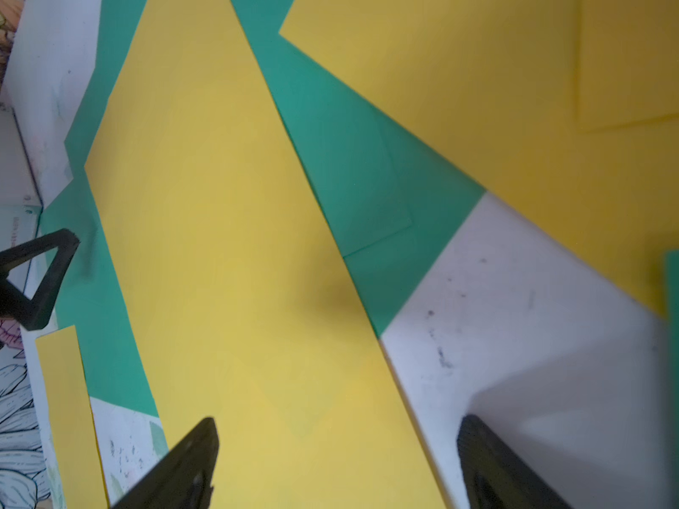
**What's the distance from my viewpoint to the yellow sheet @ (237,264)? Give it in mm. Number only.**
157

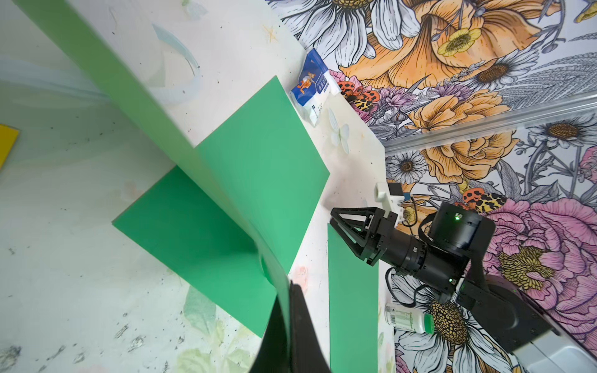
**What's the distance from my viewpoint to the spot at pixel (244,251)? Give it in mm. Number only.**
258

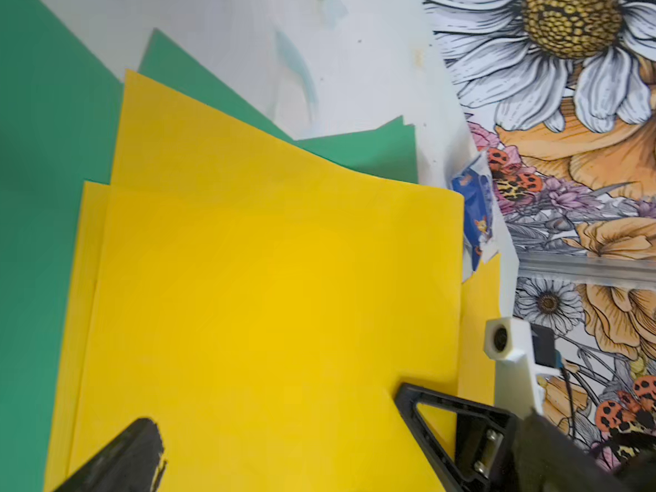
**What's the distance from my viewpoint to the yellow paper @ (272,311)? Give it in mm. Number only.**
215

